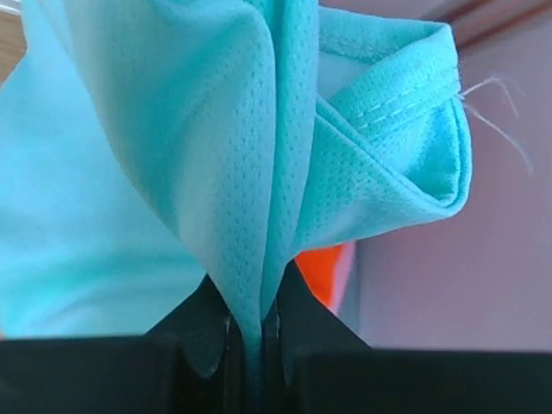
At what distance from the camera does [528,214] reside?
11.79 inches

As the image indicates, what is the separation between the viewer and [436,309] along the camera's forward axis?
1.157ft

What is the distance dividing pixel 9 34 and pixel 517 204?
0.356m

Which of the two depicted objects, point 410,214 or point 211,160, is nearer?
point 211,160

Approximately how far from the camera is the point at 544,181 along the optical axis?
29.5 centimetres

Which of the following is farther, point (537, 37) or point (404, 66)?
point (537, 37)

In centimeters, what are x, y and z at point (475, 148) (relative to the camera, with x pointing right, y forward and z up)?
(12.8, 35.0, 3.7)

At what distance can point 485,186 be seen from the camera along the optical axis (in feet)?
1.100

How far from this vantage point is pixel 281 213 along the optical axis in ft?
0.332

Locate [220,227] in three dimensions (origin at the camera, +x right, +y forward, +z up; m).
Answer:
(-0.010, 0.097, -0.004)

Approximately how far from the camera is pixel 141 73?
0.344ft

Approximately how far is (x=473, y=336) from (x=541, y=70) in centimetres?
15.7

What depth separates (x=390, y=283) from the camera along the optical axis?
0.404 meters

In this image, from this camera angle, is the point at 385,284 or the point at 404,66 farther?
the point at 385,284

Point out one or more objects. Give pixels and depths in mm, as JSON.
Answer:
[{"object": "teal t-shirt", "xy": [168, 111], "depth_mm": 106}]

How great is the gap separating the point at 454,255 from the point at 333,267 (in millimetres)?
77

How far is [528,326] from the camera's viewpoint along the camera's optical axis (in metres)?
0.285

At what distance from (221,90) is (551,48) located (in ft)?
0.903
